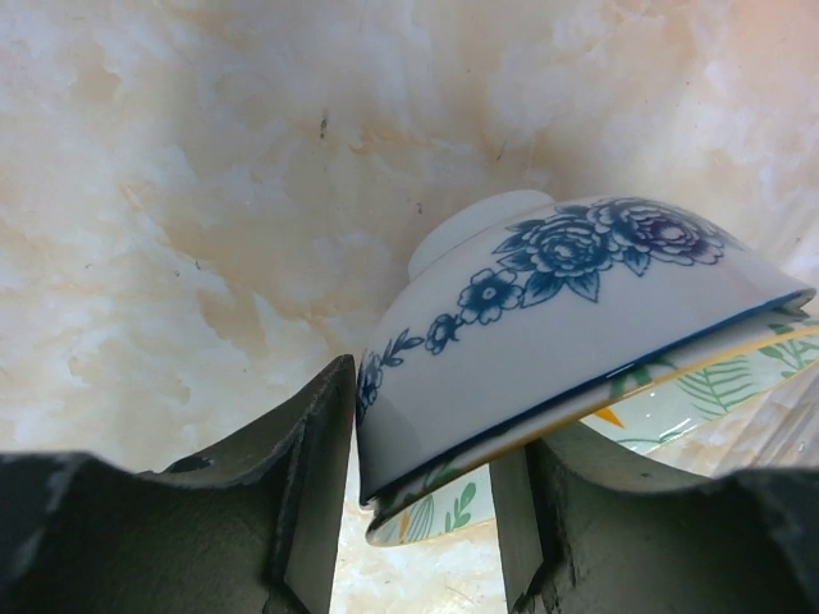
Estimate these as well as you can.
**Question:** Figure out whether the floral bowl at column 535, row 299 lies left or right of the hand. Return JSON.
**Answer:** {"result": "right"}

